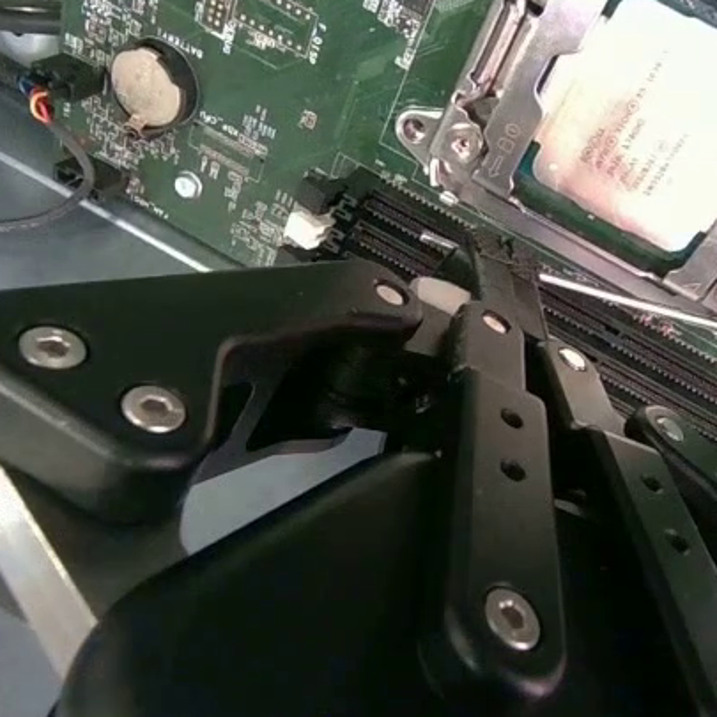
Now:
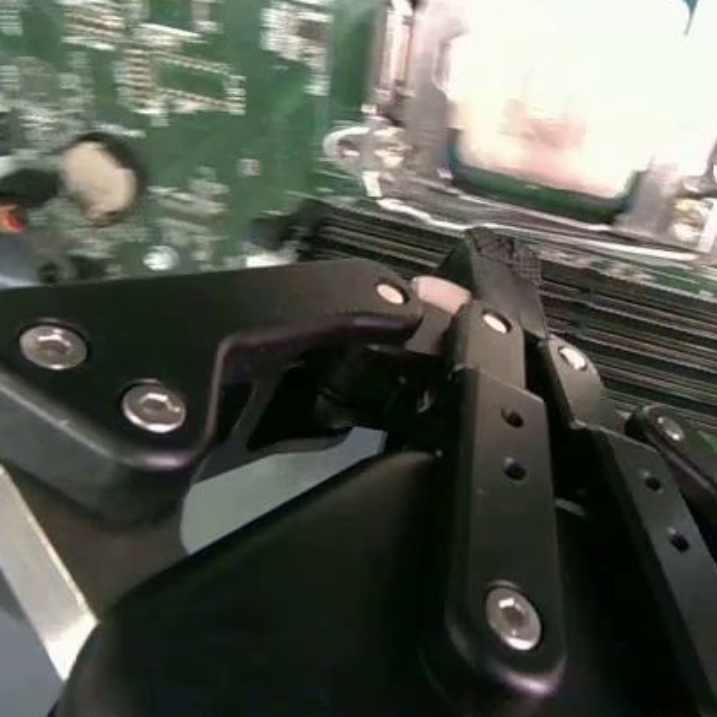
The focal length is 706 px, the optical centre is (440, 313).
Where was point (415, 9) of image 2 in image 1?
[529, 12]
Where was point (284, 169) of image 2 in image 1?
[344, 131]
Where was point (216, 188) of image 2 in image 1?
[267, 131]
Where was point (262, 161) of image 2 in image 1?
[322, 117]
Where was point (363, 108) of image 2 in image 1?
[446, 95]
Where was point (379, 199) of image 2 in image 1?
[435, 188]
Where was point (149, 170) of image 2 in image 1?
[202, 94]
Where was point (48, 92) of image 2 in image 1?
out of view
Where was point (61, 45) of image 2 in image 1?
out of view
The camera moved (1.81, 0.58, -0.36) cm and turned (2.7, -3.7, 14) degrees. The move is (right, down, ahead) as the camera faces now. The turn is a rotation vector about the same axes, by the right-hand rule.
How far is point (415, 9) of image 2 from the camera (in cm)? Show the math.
Same point in image 1: (529, 12)
Lens distortion: small
Without the rotation = (529, 12) rotated by (-2.7, 3.7, -14) degrees = (502, 31)
Disparity in x = 502 - 415 = 87 px
Pixels from centre = 502 - 440 = 62 px
Depth = (focal length * move right - pixels from centre * move ahead) / disparity = (706 * 1.81 - 62 * (-0.36)) / 87 = (1277.86 - (-22.32)) / 87 = 1300.18 / 87 = 14.9 cm
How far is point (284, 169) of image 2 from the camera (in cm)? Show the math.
Same point in image 1: (344, 131)
Lens distortion: small
Without the rotation = (344, 131) rotated by (-2.7, 3.7, -14) degrees = (354, 190)
Disparity in x = 354 - 284 = 70 px
Pixels from centre = 354 - 440 = -86 px
Depth = (focal length * move right - pixels from centre * move ahead) / disparity = (706 * 1.81 - (-86) * (-0.36)) / 70 = (1277.86 - 30.96) / 70 = 1246.9 / 70 = 17.8 cm
